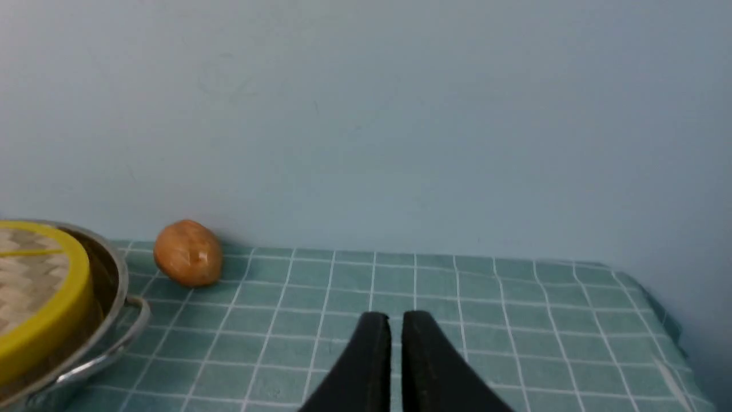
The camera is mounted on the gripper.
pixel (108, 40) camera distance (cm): 45.8
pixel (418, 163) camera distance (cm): 50.9
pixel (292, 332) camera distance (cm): 47.4
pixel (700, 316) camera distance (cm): 60.2
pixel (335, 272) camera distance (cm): 55.2
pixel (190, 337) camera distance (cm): 46.3
